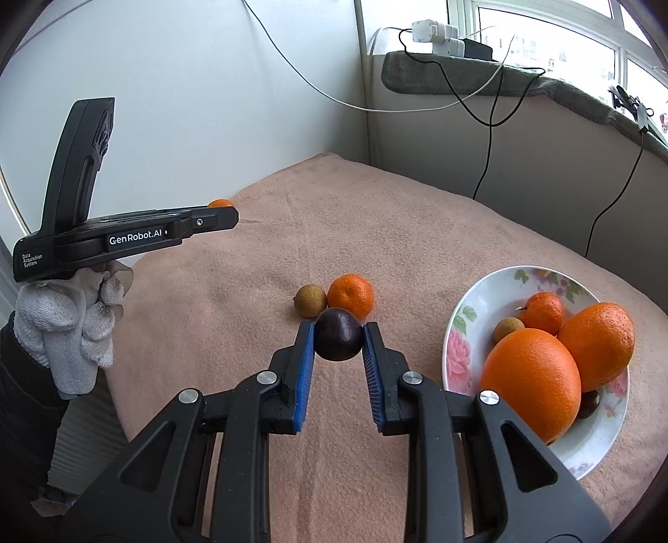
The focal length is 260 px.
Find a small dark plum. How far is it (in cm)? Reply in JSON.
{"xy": [337, 334], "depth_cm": 11.1}
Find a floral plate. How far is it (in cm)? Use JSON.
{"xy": [495, 298], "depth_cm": 17.1}
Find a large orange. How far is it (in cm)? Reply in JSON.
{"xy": [530, 368], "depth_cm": 9.3}
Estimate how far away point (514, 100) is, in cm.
26.0
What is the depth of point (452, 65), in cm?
29.6
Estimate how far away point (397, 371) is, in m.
0.083
